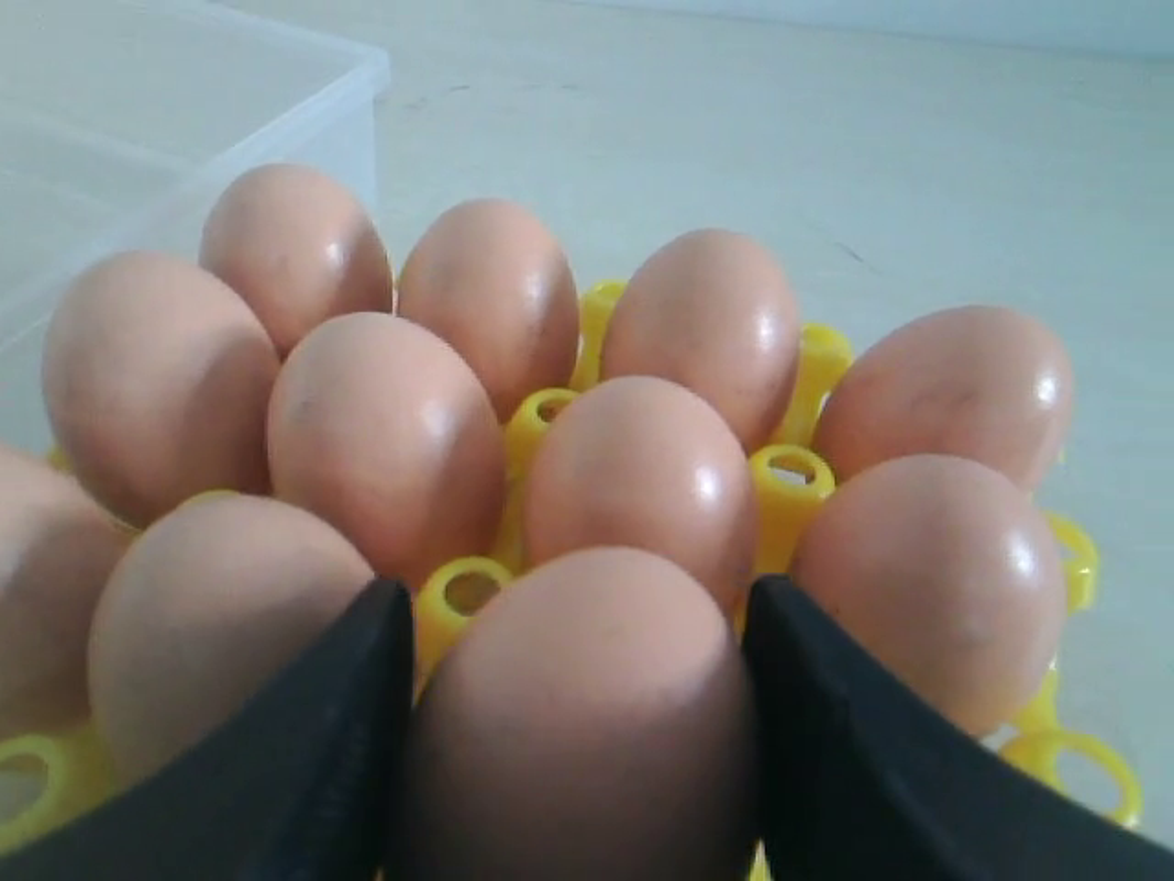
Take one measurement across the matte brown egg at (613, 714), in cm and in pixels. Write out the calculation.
Physical size ≈ 3.5 cm
Endpoints: (419, 714), (751, 714)
Size in the image = 751 - 419 = 332 px
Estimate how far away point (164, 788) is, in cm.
7.2
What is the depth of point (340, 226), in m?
0.202
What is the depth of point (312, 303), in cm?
19.6
